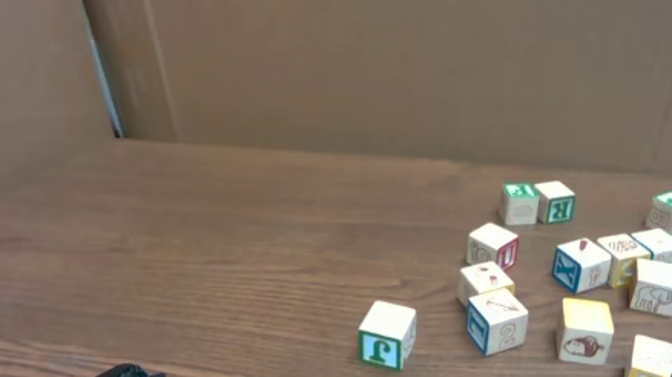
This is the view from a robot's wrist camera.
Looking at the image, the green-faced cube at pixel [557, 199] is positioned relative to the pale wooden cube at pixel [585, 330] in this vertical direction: up.
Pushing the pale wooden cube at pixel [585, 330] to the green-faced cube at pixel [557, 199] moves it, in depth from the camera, farther
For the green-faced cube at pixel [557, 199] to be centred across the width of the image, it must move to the left.
